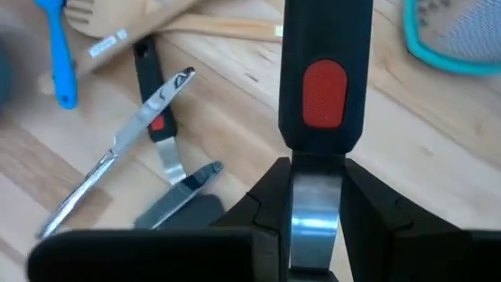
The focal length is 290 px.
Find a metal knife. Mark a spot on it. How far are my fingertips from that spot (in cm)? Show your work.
Where the fingertips would meet: at (315, 170), depth ≈ 10.9 cm
Metal knife: at (162, 98), depth ≈ 27.5 cm
Forward = object depth − fingertip depth = 27.5 − 10.9 = 16.6 cm
Right of the fingertips ≈ -12.8 cm
Down from the fingertips ≈ -3.9 cm
Distance = √(forward² + right² + down²) = √(16.6² + (-12.8)² + (-3.9)²) = 21.3 cm
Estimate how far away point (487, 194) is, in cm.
28.7
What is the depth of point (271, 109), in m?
0.307
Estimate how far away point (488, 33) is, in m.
0.240
